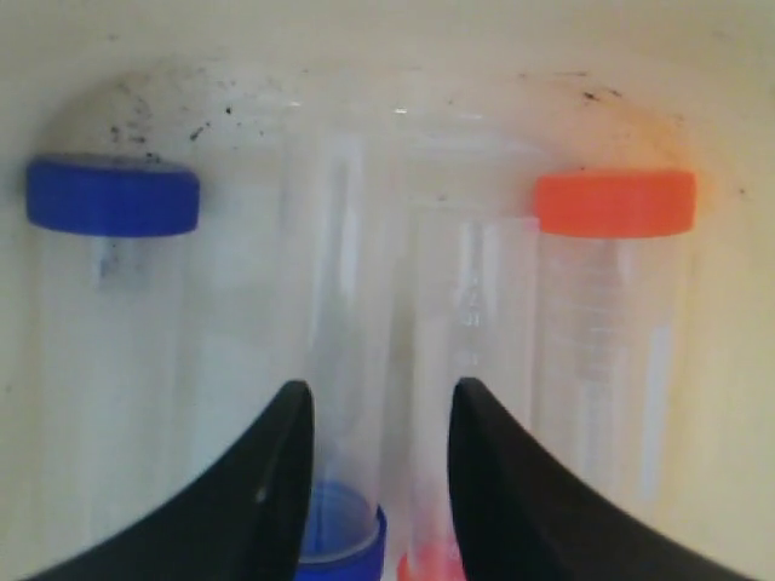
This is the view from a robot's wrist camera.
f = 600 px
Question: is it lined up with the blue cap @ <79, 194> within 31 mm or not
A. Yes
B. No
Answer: B

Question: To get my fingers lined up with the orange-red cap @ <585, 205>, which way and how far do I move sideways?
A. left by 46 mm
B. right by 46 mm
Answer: B

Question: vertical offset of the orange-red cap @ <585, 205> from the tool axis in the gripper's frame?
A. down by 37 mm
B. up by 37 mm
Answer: B

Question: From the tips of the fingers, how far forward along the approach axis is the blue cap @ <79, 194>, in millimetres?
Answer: 23 mm.

